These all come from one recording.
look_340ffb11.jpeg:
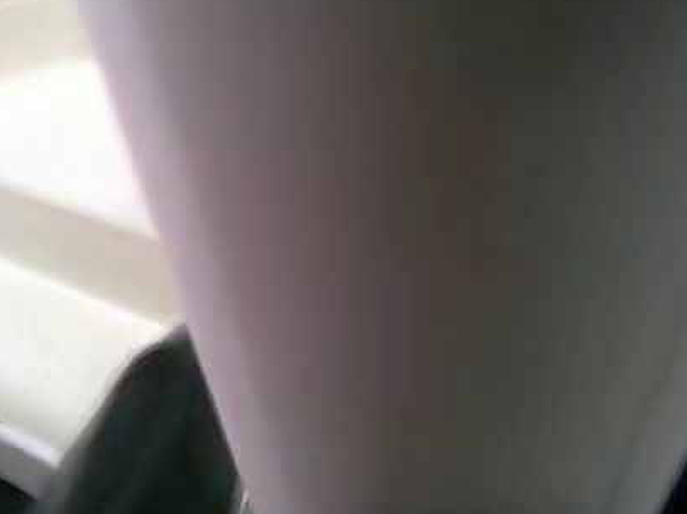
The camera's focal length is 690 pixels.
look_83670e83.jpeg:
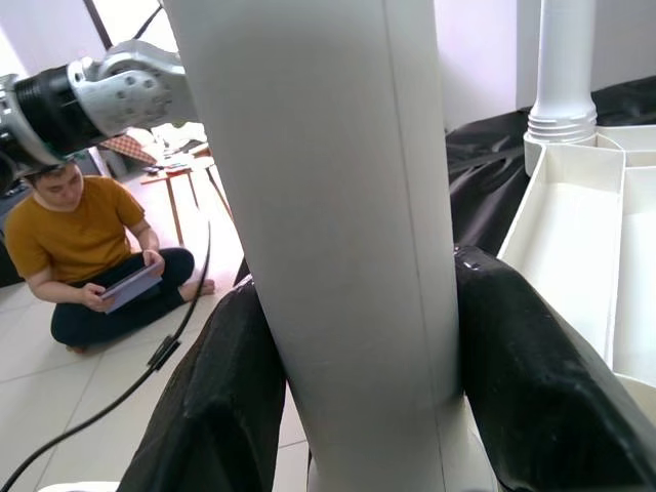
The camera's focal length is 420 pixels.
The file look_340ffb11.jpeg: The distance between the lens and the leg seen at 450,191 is 4.6 cm.
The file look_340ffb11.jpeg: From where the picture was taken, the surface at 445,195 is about 4.6 cm away.
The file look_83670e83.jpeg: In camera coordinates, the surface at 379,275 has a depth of 6.1 cm.
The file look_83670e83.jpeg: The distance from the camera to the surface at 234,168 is 5.9 cm.
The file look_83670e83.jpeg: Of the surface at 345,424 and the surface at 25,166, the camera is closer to the surface at 345,424.
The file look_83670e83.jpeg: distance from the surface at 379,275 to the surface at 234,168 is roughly 2.6 cm
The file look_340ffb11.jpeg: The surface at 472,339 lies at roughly 5.2 cm from the camera.
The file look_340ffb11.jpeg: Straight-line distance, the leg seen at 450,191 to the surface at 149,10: 2.4 cm.
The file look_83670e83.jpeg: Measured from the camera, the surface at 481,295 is 6.8 cm away.
